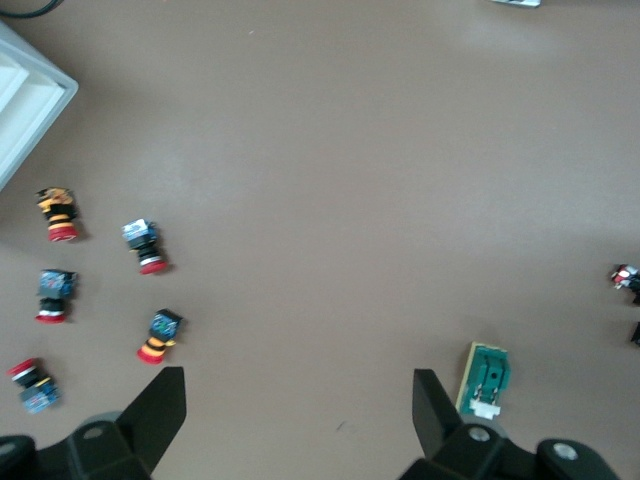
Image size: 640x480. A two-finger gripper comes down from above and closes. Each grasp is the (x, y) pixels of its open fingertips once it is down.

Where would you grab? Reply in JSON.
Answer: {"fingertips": [[162, 364], [170, 306]]}

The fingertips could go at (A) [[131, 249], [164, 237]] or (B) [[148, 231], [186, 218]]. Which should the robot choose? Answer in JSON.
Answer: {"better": "A", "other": "finger_hits_object"}

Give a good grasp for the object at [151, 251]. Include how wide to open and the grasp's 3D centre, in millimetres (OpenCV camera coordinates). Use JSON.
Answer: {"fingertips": [[134, 253], [165, 239]], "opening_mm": 53, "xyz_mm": [-260, 3, 578]}

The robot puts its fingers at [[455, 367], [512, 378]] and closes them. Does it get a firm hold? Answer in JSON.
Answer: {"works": true}

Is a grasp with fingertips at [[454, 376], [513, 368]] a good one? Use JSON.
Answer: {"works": true}

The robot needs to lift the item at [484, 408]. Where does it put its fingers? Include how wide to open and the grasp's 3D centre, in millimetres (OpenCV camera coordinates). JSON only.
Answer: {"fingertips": [[458, 365], [503, 395]], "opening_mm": 77, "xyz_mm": [226, 195, 551]}

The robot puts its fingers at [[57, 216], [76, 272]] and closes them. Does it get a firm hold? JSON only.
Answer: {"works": false, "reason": "finger_hits_object"}

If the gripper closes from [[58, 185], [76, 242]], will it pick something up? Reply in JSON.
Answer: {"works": true}

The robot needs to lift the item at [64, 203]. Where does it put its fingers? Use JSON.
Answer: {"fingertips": [[58, 185], [67, 243]]}

